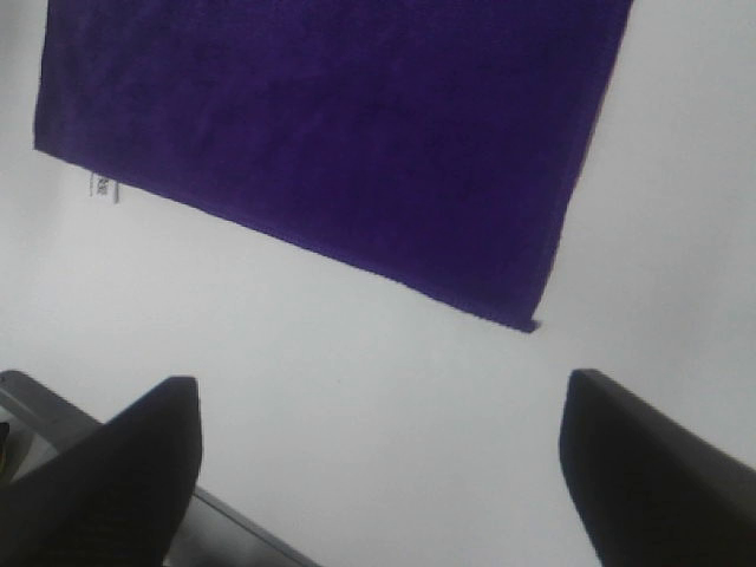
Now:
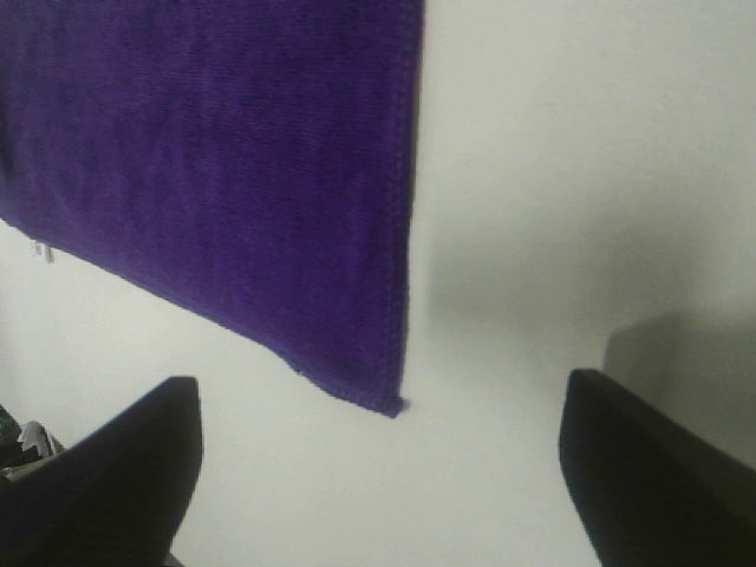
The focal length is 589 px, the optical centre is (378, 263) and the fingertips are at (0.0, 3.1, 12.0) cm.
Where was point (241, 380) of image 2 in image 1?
[362, 310]
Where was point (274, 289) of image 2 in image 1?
[424, 237]
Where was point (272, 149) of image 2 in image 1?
[454, 127]
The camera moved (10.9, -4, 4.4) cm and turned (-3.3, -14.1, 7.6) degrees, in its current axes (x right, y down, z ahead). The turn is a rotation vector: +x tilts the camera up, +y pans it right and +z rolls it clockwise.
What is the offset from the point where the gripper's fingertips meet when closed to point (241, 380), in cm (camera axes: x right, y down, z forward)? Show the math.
Match in image 1: (362, 310)
Lens distortion: small
With the camera's turn undone = (362, 310) rotated by (3.3, 14.1, -7.6) degrees = (513, 269)
Parallax in x = 513 - 241 = 272 px
Pixels from centre = 513 - 378 = 135 px
Depth = (focal length · move right - pixels from centre · move ahead) / parallax = (589 · 10.9 - 135 · 4.4) / 272 = (6420.1 - 594) / 272 = 5826.1 / 272 = 21.4 cm
Right of the camera = (x - centre x) · depth / focal length = (241 - 378) · 21.4 / 589 = -5.0 cm
Down from the camera = (y - centre y) · depth / focal length = (380 - 263) · 21.4 / 589 = 4.3 cm
Offset = (right, down, depth) - fingertips = (-5.0, 4.3, 21.4) - (0.0, 3.1, 12.0) = (-5.0, 1.2, 9.4) cm
Between the fingers? no
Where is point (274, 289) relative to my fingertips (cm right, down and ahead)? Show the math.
Match in image 1: (424, 237)
Lens distortion: small
With the camera's turn undone = (424, 237) rotated by (3.3, 14.1, -7.6) degrees = (569, 184)
Parallax in x = 569 - 274 = 295 px
Pixels from centre = 569 - 378 = 191 px
Depth = (focal length · move right - pixels from centre · move ahead) / parallax = (589 · 10.9 - 191 · 4.4) / 295 = (6420.1 - 840.4) / 295 = 5579.7 / 295 = 18.9 cm
Right of the camera = (x - centre x) · depth / focal length = (274 - 378) · 18.9 / 589 = -3.3 cm
Down from the camera = (y - centre y) · depth / focal length = (289 - 263) · 18.9 / 589 = 0.8 cm
Offset = (right, down, depth) - fingertips = (-3.3, 0.8, 18.9) - (0.0, 3.1, 12.0) = (-3.3, -2.3, 6.9) cm
Between the fingers? no
